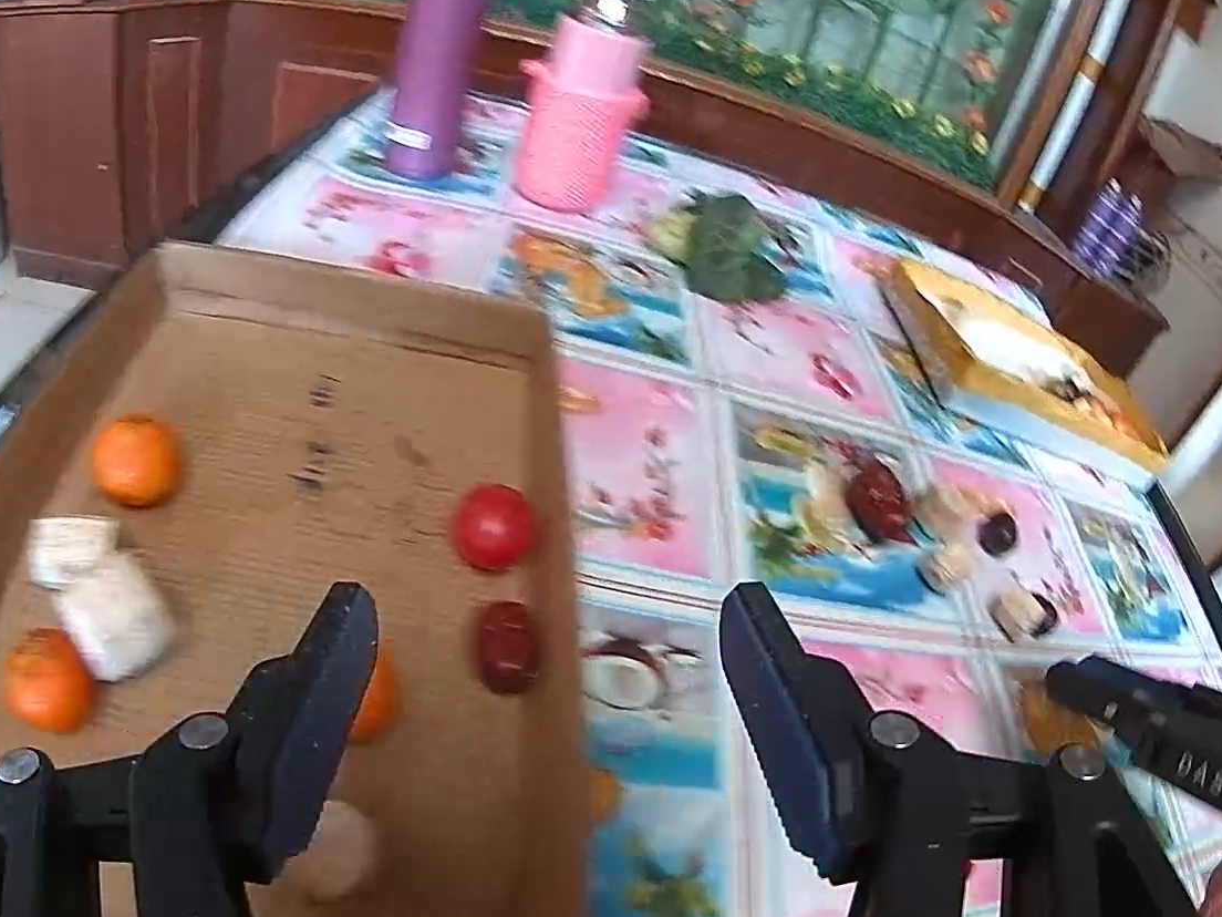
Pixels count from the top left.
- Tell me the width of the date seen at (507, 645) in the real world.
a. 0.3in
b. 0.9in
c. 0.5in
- b
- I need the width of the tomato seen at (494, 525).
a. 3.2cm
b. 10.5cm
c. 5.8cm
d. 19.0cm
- a
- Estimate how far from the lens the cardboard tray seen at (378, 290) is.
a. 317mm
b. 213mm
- a
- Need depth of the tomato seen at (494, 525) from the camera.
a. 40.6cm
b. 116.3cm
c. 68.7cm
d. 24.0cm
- d
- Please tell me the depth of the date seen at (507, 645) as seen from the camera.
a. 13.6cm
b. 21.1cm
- b
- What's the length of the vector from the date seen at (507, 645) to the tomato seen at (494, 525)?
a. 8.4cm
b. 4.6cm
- b
